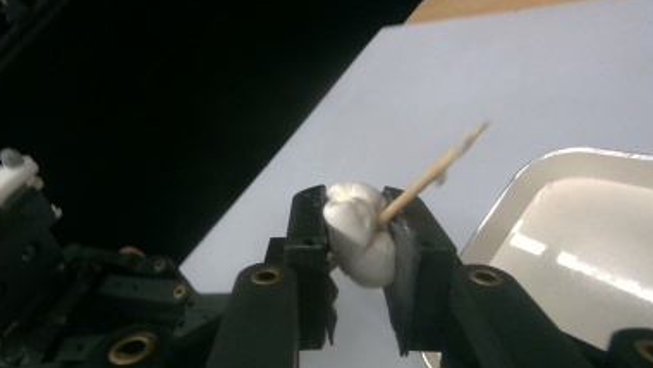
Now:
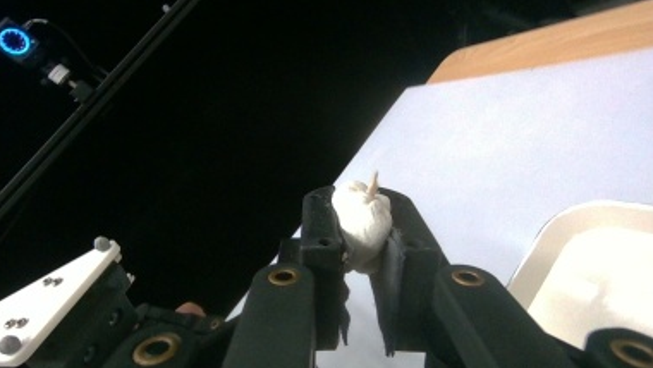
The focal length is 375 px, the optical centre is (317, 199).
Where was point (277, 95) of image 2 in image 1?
[243, 33]
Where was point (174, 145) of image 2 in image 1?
[128, 81]
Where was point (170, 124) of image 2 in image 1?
[124, 57]
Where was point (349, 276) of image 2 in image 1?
hidden
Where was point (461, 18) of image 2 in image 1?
out of view
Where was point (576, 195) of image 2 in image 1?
[551, 143]
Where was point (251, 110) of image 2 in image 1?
[215, 48]
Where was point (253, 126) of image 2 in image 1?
[216, 65]
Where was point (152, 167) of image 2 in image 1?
[103, 105]
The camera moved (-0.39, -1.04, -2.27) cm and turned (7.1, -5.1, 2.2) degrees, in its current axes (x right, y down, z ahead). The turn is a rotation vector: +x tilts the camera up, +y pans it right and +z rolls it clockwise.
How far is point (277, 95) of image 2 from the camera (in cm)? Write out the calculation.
In image 1: (243, 33)
Lens distortion: small
Corrected for the turn = (243, 33) rotated by (-7.1, 5.1, -2.2) degrees = (275, 90)
Shift in y = 90 - 95 = -5 px, too small to triangulate
Estimated depth ~ 102.7 cm
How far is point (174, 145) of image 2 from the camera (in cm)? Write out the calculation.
In image 1: (128, 81)
Lens distortion: small
Corrected for the turn = (128, 81) rotated by (-7.1, 5.1, -2.2) degrees = (170, 140)
Shift in y = 140 - 145 = -5 px, too small to triangulate
Estimated depth ~ 95.7 cm
